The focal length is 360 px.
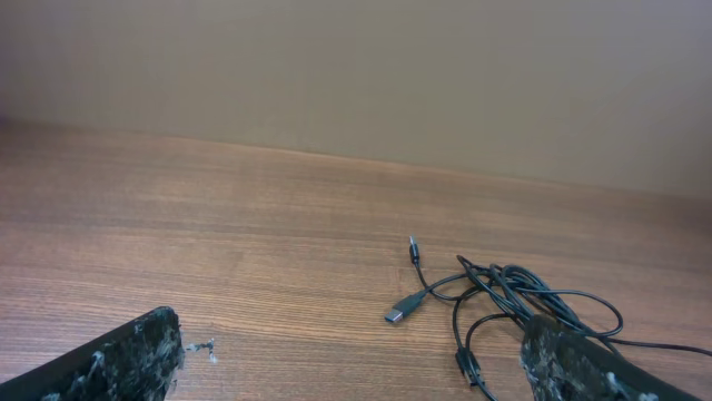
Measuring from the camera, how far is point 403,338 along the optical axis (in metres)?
0.305

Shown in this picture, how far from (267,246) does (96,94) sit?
1.408ft

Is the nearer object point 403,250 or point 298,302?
point 298,302

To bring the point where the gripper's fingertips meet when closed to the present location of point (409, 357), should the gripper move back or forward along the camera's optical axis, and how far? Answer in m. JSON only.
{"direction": "forward", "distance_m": 0.194}

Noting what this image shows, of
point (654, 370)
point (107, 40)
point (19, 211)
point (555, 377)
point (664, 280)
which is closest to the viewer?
point (555, 377)

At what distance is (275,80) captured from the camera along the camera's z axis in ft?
1.840

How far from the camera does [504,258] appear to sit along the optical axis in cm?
42.4

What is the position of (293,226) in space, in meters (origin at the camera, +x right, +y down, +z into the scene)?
(-0.074, 0.029, 0.423)

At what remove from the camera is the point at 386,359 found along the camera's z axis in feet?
0.934

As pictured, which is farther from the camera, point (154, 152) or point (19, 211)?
point (154, 152)

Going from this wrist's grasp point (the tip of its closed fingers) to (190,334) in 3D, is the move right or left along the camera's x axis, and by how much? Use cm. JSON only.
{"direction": "left", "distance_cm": 12.9}

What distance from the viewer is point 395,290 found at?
0.354 metres

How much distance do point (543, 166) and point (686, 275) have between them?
26.0cm

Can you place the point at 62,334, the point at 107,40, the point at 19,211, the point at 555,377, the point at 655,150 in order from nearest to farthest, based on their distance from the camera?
the point at 555,377 < the point at 62,334 < the point at 19,211 < the point at 107,40 < the point at 655,150

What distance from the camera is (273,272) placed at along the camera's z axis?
1.159 feet

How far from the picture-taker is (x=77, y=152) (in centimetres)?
50.7

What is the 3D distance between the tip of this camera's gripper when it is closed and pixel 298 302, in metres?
0.240

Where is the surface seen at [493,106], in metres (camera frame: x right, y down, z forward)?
(0.221, -0.154, 0.582)

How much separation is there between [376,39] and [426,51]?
7.8 centimetres

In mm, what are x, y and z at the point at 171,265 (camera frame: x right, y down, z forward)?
(-176, 61, 342)

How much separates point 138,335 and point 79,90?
660mm

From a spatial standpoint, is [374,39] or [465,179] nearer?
[374,39]

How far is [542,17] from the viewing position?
516 millimetres

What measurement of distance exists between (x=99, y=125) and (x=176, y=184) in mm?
252

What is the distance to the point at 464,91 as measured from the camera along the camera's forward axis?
571mm

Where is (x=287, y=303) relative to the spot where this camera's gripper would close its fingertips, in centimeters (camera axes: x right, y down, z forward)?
(-6.1, 5.7, 22.6)

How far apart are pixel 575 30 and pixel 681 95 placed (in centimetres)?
22.1
